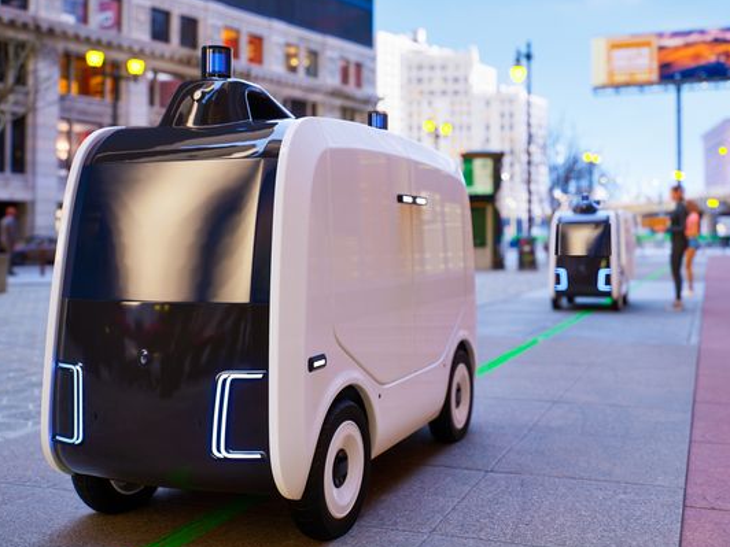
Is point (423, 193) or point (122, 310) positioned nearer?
point (122, 310)

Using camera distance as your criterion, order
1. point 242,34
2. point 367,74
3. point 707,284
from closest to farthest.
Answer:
1. point 707,284
2. point 242,34
3. point 367,74

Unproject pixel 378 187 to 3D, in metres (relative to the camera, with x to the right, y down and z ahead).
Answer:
(0.08, -0.48, 4.51)

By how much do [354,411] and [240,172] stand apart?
1359 millimetres

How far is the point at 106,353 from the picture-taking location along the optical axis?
13.2 feet

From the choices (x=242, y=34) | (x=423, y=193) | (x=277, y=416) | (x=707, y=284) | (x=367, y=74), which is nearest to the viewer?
(x=277, y=416)

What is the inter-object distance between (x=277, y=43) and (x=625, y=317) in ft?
148

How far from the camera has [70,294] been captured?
413 centimetres

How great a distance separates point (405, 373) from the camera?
4.87m

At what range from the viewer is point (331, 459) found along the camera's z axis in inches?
158

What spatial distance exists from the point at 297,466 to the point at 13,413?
4.34 metres

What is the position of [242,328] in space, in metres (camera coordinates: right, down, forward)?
(-0.53, 0.23, 3.71)

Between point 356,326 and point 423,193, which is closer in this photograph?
point 356,326

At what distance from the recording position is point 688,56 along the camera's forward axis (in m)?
67.3

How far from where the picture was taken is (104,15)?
4642 centimetres

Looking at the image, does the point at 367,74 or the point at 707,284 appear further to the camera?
the point at 367,74

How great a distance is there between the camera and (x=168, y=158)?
13.1 ft

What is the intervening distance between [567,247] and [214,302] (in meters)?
13.1

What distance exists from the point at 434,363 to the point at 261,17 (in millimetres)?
52598

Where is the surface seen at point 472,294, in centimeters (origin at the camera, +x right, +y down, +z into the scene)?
(86, 15, 642)

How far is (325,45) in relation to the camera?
194 ft

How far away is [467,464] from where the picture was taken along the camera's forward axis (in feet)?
17.7

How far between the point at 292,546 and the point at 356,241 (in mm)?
1489
